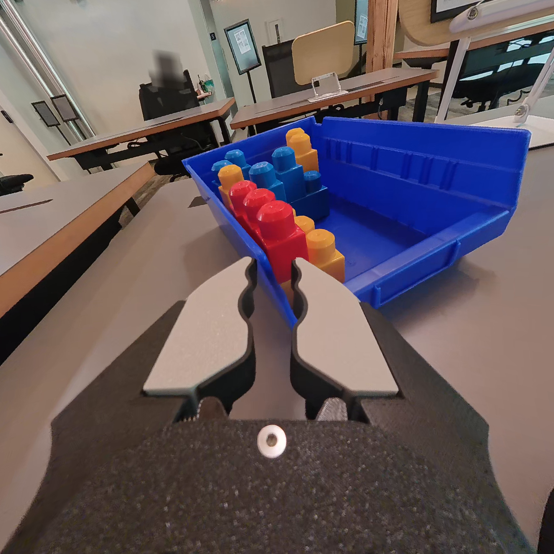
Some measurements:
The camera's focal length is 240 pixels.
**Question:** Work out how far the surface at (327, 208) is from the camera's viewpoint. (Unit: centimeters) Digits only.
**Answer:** 32.0

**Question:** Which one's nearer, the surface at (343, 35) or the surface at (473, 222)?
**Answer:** surface at (473, 222)

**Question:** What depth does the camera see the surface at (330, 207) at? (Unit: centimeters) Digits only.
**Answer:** 34.4

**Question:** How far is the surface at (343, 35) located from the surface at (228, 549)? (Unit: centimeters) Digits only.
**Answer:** 188.1

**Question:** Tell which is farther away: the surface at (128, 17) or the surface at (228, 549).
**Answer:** surface at (128, 17)

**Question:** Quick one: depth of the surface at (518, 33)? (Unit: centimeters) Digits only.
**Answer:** 120.3

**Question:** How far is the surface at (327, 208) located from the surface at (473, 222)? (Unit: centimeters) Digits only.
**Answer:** 16.9

